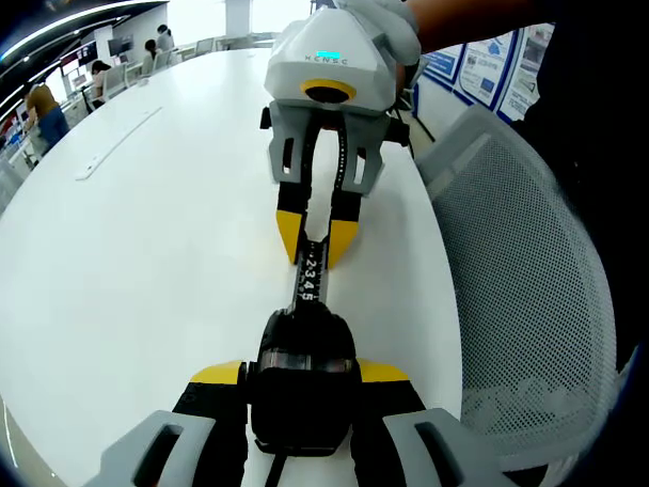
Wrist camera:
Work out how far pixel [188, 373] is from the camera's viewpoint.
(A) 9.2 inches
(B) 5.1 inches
(B) 5.1 inches
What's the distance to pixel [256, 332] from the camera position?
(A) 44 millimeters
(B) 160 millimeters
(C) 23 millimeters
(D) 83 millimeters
(B) 160 millimeters
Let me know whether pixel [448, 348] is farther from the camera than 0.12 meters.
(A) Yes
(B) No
(A) Yes
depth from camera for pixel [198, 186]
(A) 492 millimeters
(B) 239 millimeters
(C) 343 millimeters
(B) 239 millimeters
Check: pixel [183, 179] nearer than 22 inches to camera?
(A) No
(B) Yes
(B) Yes
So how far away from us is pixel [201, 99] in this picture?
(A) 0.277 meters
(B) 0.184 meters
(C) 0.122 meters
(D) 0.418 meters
(D) 0.418 meters
